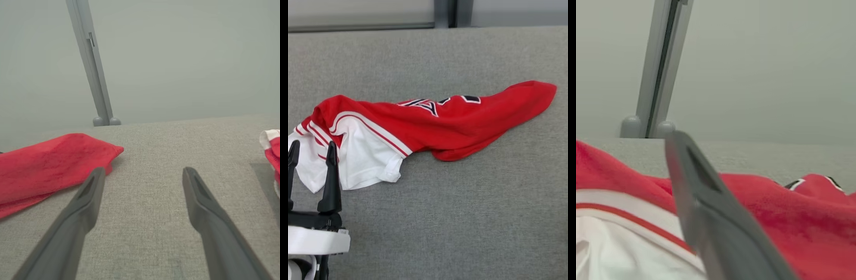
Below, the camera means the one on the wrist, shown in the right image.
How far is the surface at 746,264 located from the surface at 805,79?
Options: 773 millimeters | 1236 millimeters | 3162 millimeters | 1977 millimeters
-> 773 millimeters
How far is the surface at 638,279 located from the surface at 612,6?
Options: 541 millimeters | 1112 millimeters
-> 541 millimeters
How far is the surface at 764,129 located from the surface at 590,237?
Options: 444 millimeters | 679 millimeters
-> 679 millimeters
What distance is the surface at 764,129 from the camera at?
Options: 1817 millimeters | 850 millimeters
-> 850 millimeters
